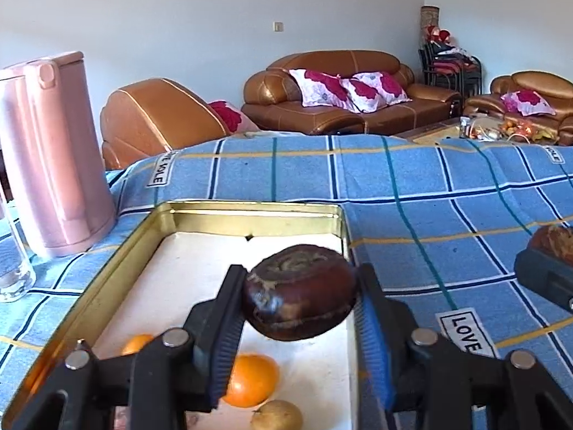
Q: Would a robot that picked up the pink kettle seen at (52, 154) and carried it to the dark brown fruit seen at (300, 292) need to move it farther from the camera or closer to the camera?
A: Closer
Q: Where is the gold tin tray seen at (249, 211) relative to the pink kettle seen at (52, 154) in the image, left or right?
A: Right
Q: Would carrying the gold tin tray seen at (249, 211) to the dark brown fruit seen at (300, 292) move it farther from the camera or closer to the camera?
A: Closer
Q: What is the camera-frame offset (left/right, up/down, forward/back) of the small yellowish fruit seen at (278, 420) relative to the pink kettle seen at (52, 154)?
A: Right: 21.7 centimeters, then down: 15.7 centimeters, then back: 9.7 centimeters
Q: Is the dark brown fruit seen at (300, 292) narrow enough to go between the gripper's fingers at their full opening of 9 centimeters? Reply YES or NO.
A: YES
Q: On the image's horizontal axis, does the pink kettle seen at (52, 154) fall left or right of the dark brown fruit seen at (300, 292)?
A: Left
